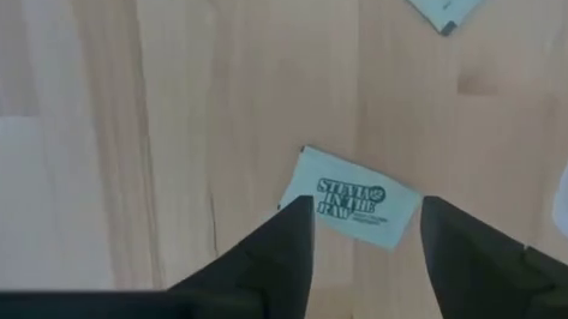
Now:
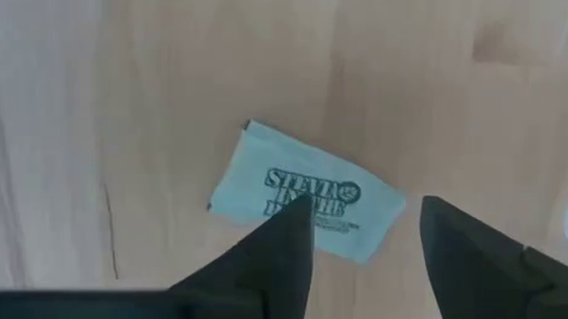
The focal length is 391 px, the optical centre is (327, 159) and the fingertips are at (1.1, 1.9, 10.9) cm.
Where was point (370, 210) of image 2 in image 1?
[394, 207]
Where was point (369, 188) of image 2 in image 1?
[391, 190]
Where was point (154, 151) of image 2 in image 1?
[242, 168]
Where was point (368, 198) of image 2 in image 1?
[391, 198]
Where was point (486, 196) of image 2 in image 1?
[484, 193]
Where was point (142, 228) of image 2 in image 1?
[234, 221]
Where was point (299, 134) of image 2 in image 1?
[340, 153]
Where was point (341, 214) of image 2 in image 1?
[372, 210]
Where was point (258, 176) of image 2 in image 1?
[312, 184]
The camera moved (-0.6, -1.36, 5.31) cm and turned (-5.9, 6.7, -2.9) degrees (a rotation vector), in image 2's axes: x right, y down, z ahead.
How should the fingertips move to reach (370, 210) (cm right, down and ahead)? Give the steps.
Match in image 1: (394, 207)
Lens distortion: small
Corrected for the turn = (394, 207) rotated by (5.9, -6.7, 2.9) degrees = (346, 168)
Shift in y = 168 − 210 = -42 px
Pixels from centre = 168 − 159 = 9 px
Depth = (focal length × move down − pixels from centre × move ahead) ÷ shift = (391 × (-1.36) − 9 × 5.31) ÷ (-42) = (-531.76 − 47.79) ÷ (-42) = -579.55 ÷ (-42) = 13.8 cm
Right of the camera = (x − centre x) × depth ÷ focal length = (370 − 327) × 13.8 ÷ 391 = 1.5 cm
Down from the camera = (y − centre y) × depth ÷ focal length = (210 − 159) × 13.8 ÷ 391 = 1.8 cm
Offset = (right, down, depth) − fingertips = (1.5, 1.8, 13.8) − (1.1, 1.9, 10.9) = (0.4, -0.1, 2.9) cm
Would the fingertips close on that exact spot? no
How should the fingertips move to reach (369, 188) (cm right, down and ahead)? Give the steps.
Match in image 1: (391, 190)
Lens distortion: small
Corrected for the turn = (391, 190) rotated by (5.9, -6.7, 2.9) degrees = (344, 152)
Shift in y = 152 − 188 = -36 px
Pixels from centre = 152 − 159 = -7 px
Depth = (focal length × move down − pixels from centre × move ahead) ÷ shift = (391 × (-1.36) − (-7) × 5.31) ÷ (-36) = (-531.76 − (-37.17)) ÷ (-36) = -494.59 ÷ (-36) = 13.7 cm
Right of the camera = (x − centre x) × depth ÷ focal length = (369 − 327) × 13.7 ÷ 391 = 1.5 cm
Down from the camera = (y − centre y) × depth ÷ focal length = (188 − 159) × 13.7 ÷ 391 = 1.0 cm
Offset = (right, down, depth) − fingertips = (1.5, 1.0, 13.7) − (1.1, 1.9, 10.9) = (0.4, -0.9, 2.8) cm
Would the fingertips close on that exact spot? no
